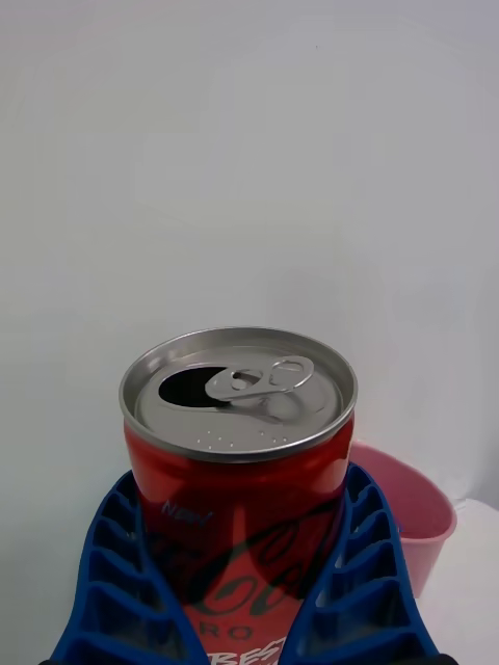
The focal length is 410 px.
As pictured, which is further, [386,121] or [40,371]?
[386,121]

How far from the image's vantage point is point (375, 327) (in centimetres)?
47.3

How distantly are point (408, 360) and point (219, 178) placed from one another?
1.172ft

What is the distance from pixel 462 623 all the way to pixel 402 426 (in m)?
0.27

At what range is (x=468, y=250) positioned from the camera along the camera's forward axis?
0.54 metres

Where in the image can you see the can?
(236, 488)

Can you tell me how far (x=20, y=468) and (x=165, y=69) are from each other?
28.6 centimetres

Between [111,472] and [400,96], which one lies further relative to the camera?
[400,96]

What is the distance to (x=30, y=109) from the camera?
22.8cm

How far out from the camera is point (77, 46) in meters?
0.23

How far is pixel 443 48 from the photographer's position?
40.0 cm

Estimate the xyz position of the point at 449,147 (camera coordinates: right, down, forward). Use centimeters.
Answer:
(22.6, -21.1, 45.4)

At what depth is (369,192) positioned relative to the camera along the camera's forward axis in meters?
0.41

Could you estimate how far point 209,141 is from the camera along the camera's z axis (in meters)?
0.29

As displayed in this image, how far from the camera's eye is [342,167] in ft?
1.23

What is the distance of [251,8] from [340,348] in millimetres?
309

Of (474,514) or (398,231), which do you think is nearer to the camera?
(398,231)

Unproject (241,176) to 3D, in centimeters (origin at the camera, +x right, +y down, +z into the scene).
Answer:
(-0.5, -12.4, 31.8)
